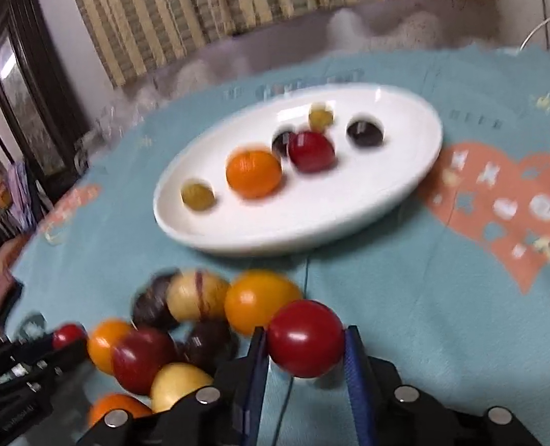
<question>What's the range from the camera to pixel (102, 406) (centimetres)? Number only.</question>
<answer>12.2</answer>
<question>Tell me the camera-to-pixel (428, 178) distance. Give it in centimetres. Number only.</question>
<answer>21.2</answer>
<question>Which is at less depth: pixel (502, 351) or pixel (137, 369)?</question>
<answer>pixel (502, 351)</answer>
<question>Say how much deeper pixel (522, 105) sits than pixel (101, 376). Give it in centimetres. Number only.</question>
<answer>5.5</answer>
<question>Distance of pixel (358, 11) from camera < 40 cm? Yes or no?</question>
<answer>no</answer>
